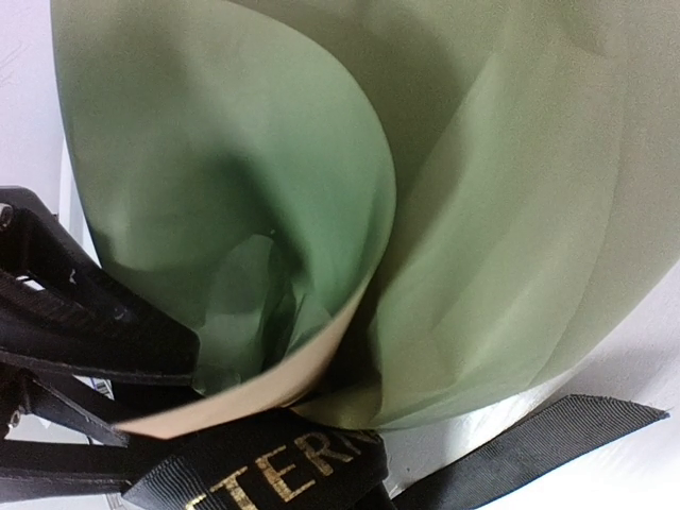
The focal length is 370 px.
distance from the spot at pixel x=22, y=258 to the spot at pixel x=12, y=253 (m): 0.005
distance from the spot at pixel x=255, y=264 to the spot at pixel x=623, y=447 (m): 0.132
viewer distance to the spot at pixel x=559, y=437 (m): 0.096
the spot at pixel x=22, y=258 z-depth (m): 0.081
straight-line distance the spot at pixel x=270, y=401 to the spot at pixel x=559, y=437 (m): 0.098
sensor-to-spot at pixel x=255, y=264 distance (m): 0.092
